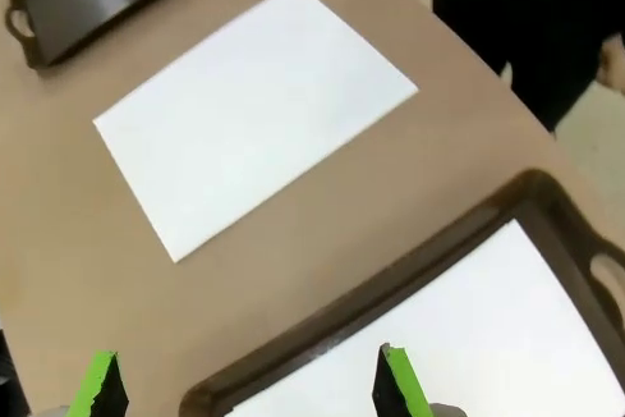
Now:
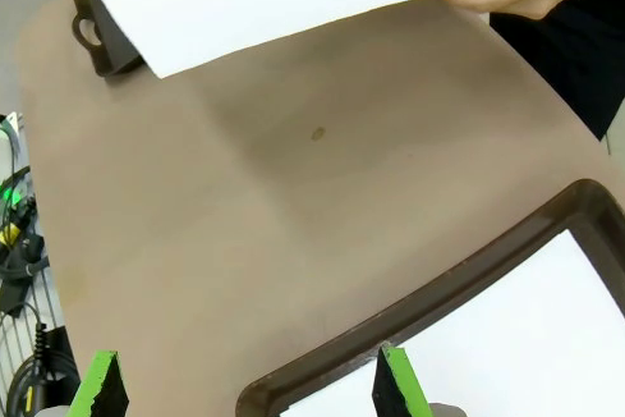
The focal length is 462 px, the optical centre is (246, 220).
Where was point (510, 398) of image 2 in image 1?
[460, 392]
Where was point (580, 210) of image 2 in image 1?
[528, 200]
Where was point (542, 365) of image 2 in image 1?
[492, 358]
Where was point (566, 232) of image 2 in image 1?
[514, 221]
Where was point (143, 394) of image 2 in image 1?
hidden
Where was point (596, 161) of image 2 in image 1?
[543, 151]
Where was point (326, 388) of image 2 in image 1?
[270, 387]
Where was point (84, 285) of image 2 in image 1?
[20, 288]
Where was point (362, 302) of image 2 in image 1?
[303, 298]
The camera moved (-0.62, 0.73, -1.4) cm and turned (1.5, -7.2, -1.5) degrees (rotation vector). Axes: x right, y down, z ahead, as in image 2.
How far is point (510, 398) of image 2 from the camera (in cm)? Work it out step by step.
Match in image 1: (460, 392)
Lens distortion: too large to triangulate
Depth by eye ~ 31.7 cm
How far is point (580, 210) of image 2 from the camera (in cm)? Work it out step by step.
Match in image 1: (528, 200)
Lens distortion: too large to triangulate
Depth by eye ~ 33.9 cm
